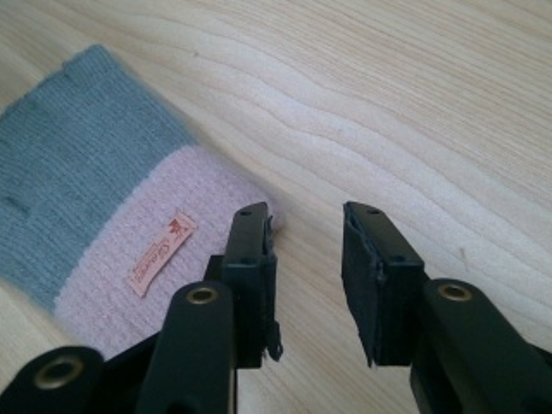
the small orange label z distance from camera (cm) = 13.3
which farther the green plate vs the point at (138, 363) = No green plate in view
